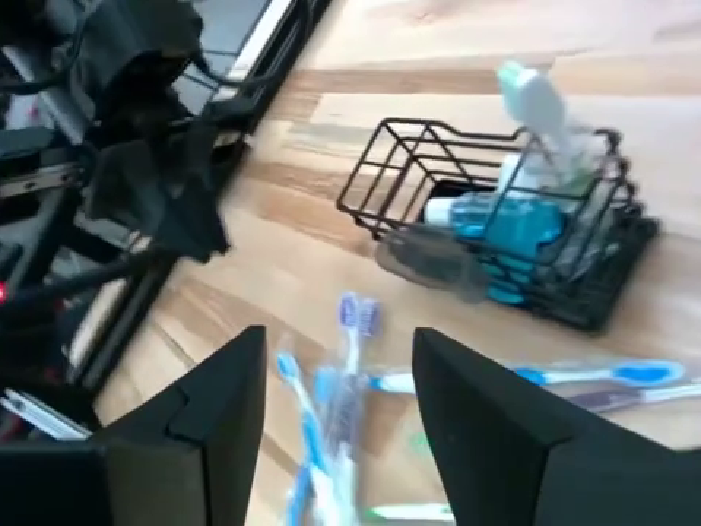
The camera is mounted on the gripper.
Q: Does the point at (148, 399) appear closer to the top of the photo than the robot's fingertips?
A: No.
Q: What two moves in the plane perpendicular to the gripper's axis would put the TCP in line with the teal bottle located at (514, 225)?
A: Right: 118mm; down: 21mm.
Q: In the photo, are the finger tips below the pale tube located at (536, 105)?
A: Yes.
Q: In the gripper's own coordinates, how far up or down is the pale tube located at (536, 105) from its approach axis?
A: Up: 50mm.
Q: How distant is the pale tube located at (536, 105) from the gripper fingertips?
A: Approximately 109mm.
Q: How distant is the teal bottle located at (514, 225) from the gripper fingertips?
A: Approximately 211mm.
